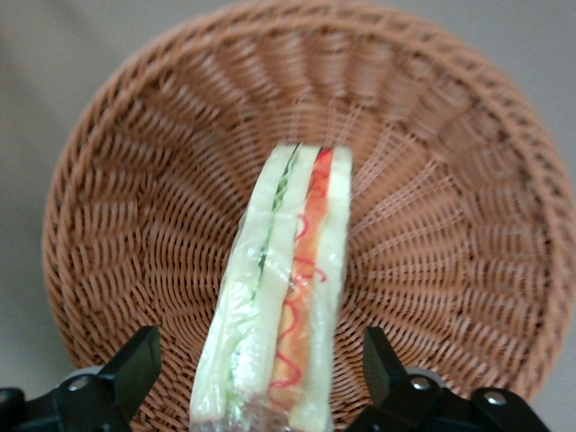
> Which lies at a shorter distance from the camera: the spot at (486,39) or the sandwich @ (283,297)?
The sandwich @ (283,297)
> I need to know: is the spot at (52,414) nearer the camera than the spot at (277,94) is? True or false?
True
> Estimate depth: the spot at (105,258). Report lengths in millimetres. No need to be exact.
Approx. 222 mm
